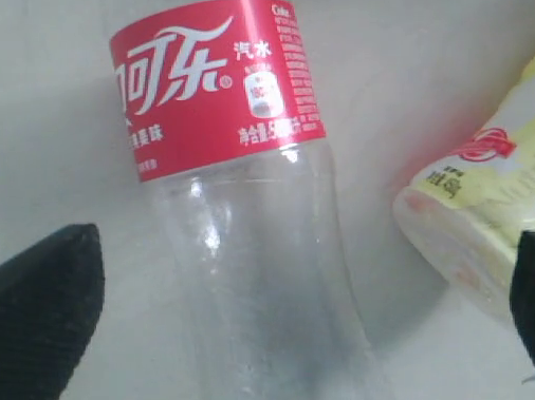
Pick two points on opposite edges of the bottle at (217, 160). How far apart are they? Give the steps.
Physical span ≈ 5.7 cm
Edges: (142, 180), (323, 133)
Span in the image = sqrt((323 - 142)^2 + (180 - 133)^2) = 187 px
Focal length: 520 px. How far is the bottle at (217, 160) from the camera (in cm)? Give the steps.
Depth = focal length * physical span / span in the image = 520 * 5.7 / 187 = 15.9 cm
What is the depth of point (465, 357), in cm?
21.4
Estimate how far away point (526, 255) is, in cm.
11.5
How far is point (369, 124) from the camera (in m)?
0.218
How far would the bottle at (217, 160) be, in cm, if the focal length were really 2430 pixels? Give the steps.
Depth = focal length * physical span / span in the image = 2430 * 5.7 / 187 = 74.1 cm
